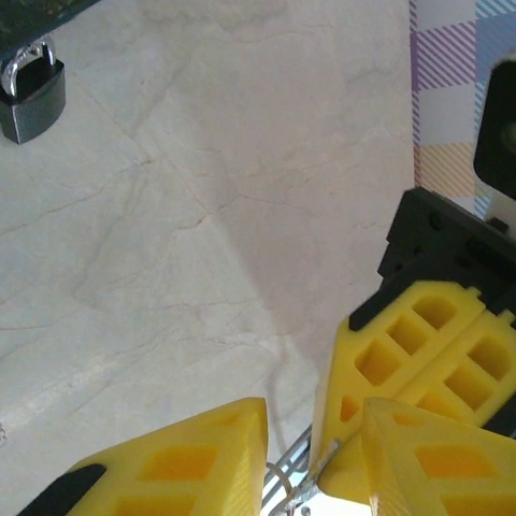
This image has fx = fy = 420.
What's the hand-relative offset to the padlock? Use a full sentence.
Answer:
To bring the fingertips to the padlock, the gripper must move 11.4 cm left, 5.8 cm up and 11.3 cm forward.
